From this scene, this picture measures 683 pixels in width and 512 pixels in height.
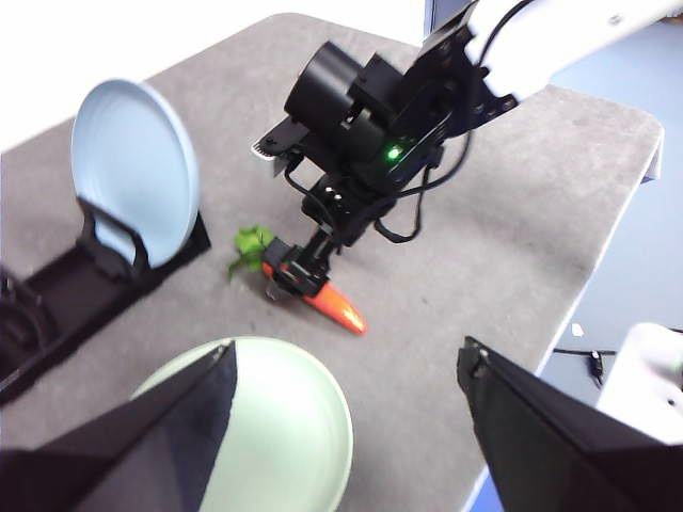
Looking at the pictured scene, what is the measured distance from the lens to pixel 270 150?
37.5cm

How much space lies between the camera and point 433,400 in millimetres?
439

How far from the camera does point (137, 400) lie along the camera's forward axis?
0.314ft

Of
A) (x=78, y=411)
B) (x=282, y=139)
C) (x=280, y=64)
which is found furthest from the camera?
(x=280, y=64)

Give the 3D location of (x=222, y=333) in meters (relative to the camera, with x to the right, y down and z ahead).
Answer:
(-0.131, 0.079, 0.499)

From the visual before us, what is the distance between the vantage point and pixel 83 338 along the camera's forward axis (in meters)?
0.498

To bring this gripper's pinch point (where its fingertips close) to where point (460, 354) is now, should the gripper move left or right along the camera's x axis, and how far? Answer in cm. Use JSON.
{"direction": "right", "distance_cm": 3.0}

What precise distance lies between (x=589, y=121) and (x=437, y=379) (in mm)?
489

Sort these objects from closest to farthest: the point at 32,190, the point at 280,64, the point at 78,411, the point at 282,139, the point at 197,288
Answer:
the point at 282,139
the point at 78,411
the point at 197,288
the point at 32,190
the point at 280,64

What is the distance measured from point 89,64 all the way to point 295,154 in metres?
0.571

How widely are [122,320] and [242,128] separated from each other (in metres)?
0.346

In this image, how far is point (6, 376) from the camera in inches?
18.10

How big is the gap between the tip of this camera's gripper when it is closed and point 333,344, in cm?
35.6

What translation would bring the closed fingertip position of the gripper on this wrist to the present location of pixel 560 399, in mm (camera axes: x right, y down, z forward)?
(41, 1, -38)

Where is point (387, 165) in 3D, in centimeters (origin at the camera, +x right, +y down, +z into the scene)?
(2.8, -6.7, 35.9)

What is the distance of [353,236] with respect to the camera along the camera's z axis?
0.438 m

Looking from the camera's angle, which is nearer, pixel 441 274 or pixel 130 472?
pixel 130 472

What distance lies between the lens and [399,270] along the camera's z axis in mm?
540

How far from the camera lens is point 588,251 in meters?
0.546

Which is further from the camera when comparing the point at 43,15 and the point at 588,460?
the point at 43,15

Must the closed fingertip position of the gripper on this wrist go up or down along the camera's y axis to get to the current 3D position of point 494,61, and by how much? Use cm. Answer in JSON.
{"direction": "up", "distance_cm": 15.0}

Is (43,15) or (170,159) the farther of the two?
(43,15)

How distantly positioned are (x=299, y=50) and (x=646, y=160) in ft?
1.962

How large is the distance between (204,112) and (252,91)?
3.55 inches

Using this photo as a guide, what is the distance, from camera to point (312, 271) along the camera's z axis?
46.7cm

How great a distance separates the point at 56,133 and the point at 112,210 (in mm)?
290

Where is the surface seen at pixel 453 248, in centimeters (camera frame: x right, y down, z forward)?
(11.9, -1.0, 55.9)
